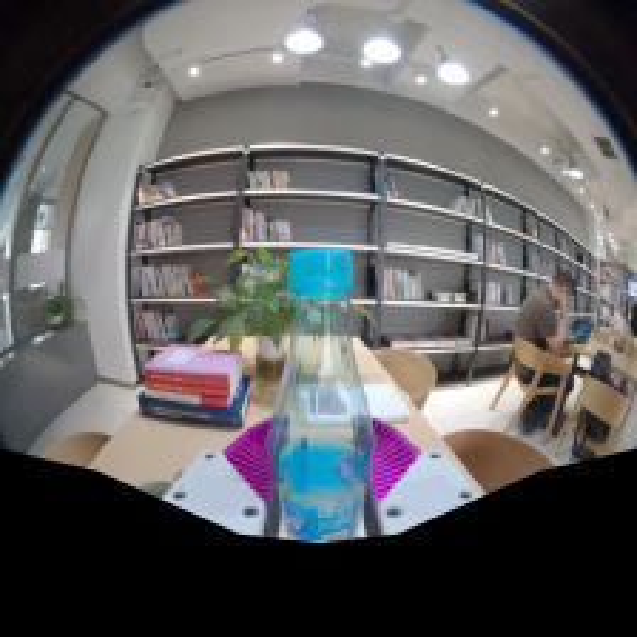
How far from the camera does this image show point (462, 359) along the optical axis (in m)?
2.424

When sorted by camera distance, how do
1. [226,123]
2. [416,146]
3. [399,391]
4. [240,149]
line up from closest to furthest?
[399,391] → [240,149] → [226,123] → [416,146]

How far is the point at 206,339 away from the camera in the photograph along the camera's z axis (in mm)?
2064

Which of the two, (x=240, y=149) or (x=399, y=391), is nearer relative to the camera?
(x=399, y=391)

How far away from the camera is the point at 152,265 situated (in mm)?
1791

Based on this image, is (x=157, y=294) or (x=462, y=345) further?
(x=462, y=345)

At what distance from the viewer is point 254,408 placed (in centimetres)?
54.3

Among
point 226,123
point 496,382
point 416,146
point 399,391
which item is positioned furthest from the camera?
point 496,382

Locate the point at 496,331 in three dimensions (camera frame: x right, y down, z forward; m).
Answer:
(2.128, 0.163, 2.433)

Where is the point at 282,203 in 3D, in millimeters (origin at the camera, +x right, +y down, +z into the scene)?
(-312, -977, 1952)

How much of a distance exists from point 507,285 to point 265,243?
253.0 cm

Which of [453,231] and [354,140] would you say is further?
[453,231]

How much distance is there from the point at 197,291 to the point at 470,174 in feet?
10.103

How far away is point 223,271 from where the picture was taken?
6.708 feet

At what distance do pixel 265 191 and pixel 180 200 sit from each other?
0.730m

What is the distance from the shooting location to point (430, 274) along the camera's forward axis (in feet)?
7.165

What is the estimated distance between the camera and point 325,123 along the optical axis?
185.1 centimetres

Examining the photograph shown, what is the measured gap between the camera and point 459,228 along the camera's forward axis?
2113 millimetres

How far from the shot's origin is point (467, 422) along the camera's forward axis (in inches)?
60.88

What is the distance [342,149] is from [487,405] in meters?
2.516

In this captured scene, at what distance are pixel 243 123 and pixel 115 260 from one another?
1748 mm

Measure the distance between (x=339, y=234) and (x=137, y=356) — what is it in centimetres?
220.8

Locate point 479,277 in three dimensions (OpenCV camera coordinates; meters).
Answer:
(1.693, -0.430, 2.218)
